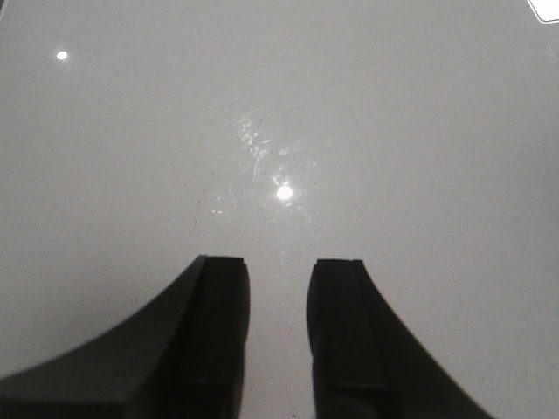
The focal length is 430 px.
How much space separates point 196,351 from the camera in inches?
3.21

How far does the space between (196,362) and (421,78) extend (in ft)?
1.249

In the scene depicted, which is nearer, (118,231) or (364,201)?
(364,201)

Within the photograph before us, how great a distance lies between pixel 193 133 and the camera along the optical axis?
0.413 m

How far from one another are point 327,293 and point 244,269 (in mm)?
24

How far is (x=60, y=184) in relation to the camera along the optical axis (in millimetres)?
407

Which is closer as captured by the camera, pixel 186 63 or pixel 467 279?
pixel 467 279

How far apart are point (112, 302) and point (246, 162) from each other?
15.9 centimetres

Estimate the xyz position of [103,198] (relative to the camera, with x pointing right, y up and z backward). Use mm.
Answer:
(-160, -8, -391)

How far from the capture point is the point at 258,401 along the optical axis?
28.4 cm

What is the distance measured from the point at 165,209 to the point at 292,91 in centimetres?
16.6

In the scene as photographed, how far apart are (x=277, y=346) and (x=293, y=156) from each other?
16.1 centimetres

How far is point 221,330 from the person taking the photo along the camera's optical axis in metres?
0.087

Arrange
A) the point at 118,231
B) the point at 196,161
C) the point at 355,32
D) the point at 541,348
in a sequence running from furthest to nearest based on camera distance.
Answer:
the point at 355,32 → the point at 196,161 → the point at 118,231 → the point at 541,348

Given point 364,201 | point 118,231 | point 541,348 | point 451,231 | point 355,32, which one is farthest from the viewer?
point 355,32

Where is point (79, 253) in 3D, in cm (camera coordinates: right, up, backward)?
(-17.0, -5.4, -36.5)

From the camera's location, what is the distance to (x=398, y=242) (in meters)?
0.324

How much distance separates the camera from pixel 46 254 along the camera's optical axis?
0.370 meters

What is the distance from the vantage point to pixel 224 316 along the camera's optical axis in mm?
91

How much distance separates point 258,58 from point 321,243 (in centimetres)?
22.4

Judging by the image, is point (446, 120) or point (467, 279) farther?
point (446, 120)

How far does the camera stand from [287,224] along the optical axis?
1.136 ft

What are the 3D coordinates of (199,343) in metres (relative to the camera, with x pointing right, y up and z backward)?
(-0.016, -0.030, -0.083)
